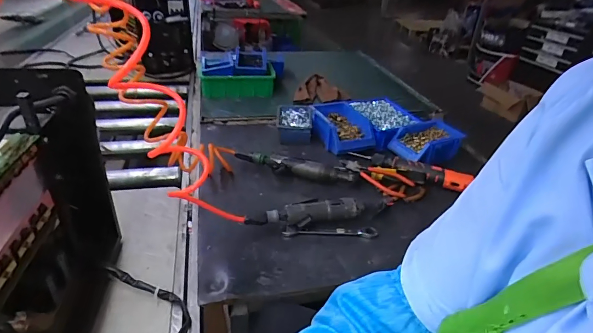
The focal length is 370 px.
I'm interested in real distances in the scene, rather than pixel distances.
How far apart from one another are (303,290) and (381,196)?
0.289 m

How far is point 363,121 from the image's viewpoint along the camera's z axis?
0.978m

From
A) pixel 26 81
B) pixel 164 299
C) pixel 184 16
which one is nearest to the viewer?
pixel 26 81

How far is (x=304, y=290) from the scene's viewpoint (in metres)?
0.576

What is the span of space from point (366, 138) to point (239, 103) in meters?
0.466

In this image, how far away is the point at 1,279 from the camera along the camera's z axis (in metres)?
0.388

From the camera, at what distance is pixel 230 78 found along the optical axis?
1189 millimetres

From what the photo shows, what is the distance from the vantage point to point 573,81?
0.740ft

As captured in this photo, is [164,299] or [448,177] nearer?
[164,299]

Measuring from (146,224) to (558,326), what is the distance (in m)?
0.659

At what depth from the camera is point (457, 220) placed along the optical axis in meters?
0.276

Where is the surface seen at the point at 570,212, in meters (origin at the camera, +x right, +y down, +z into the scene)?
(0.144, 0.024, 0.194)

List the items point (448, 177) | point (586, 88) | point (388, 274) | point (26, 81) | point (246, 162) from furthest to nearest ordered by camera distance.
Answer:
point (246, 162)
point (448, 177)
point (26, 81)
point (388, 274)
point (586, 88)

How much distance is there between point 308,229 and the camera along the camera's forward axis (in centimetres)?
67.9

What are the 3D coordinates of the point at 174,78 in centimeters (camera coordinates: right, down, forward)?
(-47.7, -34.4, 145.0)

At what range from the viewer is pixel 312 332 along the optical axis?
299 millimetres

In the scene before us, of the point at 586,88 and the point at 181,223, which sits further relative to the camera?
the point at 181,223

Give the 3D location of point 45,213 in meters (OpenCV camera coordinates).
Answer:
(-0.325, 0.061, 0.480)

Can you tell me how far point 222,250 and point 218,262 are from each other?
1.27 inches

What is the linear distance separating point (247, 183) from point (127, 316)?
1.215 feet

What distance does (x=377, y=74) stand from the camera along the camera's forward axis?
152.1 centimetres

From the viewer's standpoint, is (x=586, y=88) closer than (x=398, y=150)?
Yes

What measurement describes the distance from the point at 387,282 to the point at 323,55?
57.80 inches
